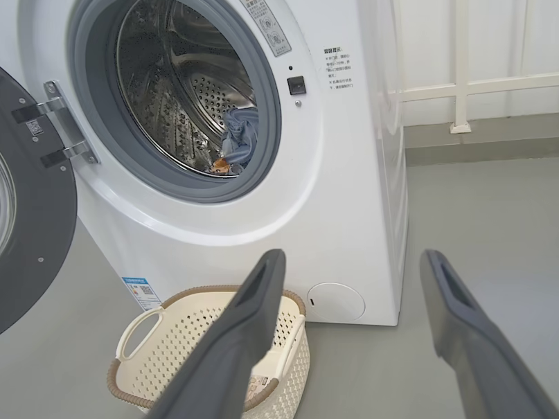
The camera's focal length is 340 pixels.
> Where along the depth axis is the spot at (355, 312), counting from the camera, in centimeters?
57.5 centimeters.
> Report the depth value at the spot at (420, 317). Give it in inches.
23.2 inches.
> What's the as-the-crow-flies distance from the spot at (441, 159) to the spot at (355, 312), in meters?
0.745 meters.
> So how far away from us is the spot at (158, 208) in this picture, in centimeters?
62.0 centimeters.
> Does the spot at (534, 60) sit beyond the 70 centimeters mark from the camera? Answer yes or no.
Yes.
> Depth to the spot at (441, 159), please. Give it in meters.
1.084 meters.
